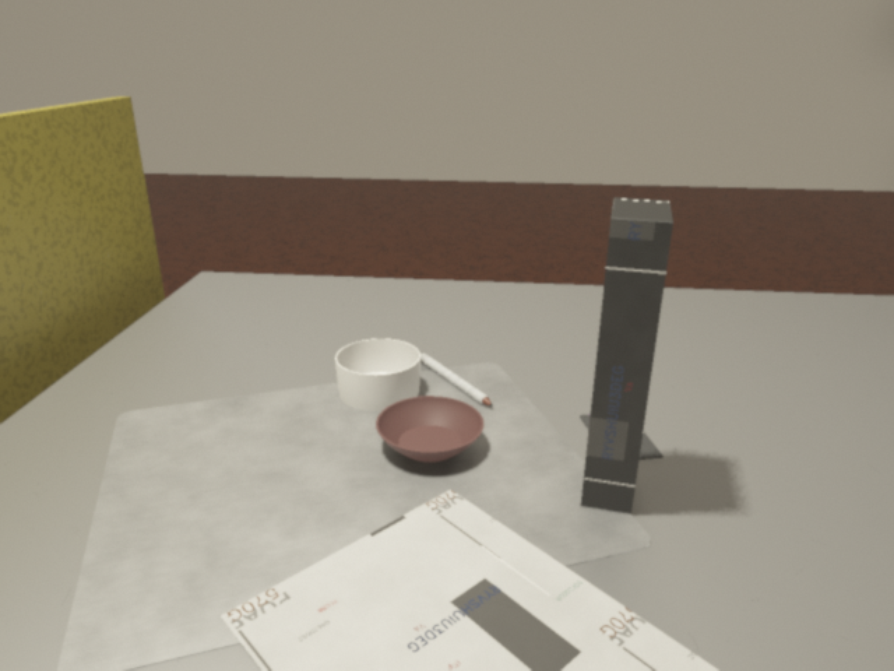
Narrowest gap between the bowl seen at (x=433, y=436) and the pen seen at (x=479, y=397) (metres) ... 0.05
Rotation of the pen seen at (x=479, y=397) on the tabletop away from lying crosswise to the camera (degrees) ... 57
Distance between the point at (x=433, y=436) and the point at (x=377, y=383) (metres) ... 0.09
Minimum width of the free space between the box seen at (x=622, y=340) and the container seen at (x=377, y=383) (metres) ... 0.20
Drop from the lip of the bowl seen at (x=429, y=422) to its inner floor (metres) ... 0.02
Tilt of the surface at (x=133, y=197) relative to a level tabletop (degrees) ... 90
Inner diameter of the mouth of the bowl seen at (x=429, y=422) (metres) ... 0.10
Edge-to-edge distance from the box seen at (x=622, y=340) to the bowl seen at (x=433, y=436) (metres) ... 0.09
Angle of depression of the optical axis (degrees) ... 24
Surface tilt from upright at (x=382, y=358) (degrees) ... 2
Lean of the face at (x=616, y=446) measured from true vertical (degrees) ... 0
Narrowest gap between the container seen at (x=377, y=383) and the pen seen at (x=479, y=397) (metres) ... 0.03
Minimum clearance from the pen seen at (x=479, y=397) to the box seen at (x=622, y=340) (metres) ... 0.12
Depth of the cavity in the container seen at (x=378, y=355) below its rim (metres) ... 0.04
